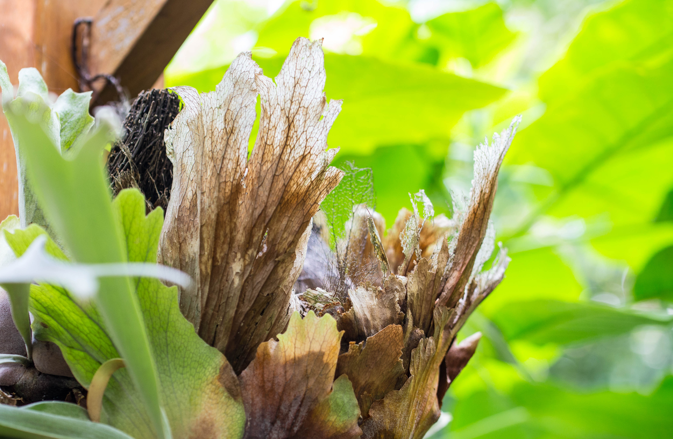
Prompt: Is the camera more than 90cm away from the dark root mass?
A) No
B) Yes
Response: A

Prompt: The staghorn fern at x=273, y=251 — depth?
A) 32cm
B) 21cm
C) 47cm
Response: C

Prompt: Give the depth of the grey rock at x=50, y=359 relative to the camera.
A) 30cm
B) 47cm
Response: B

Prompt: What's the camera's distance to the dried brown frond at x=249, y=197?
A) 27cm
B) 47cm
Response: B

Prompt: From point x=280, y=217, how far is the dried brown frond at x=249, y=197? Report lengths in centimetres. A rough figure will do.
Response: 3cm

Prompt: Point x=355, y=184 vs point x=280, y=217, which is nearer the lens?
A) point x=355, y=184
B) point x=280, y=217
Response: B

Prompt: Please determine how far apart the staghorn fern at x=273, y=251 and the dark root mass at x=145, y=148 are.
A) 19cm
B) 10cm
Response: A

Prompt: Depth of point x=251, y=230 from the viewer?
A) 47cm
B) 14cm
C) 26cm
D) 85cm
Response: A

